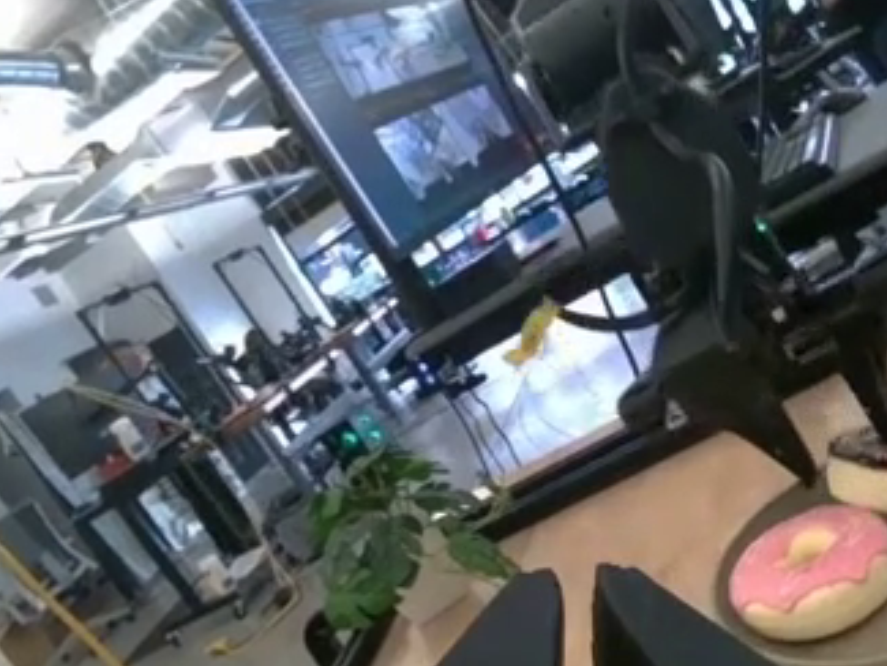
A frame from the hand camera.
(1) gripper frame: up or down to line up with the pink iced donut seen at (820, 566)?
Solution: Down.
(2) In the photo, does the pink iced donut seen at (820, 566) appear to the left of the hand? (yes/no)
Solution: No.
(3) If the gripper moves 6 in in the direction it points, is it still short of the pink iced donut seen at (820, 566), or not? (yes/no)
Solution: Yes.
